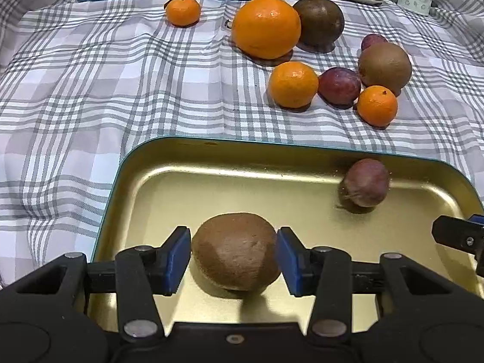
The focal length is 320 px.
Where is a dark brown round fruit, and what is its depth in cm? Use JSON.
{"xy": [233, 246], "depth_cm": 17.7}
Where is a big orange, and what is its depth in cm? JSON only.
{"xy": [266, 25], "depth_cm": 30.1}
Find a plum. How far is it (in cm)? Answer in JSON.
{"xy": [340, 84], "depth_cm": 28.2}
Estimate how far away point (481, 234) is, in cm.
13.8
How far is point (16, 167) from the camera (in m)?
0.240
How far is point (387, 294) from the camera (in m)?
0.076
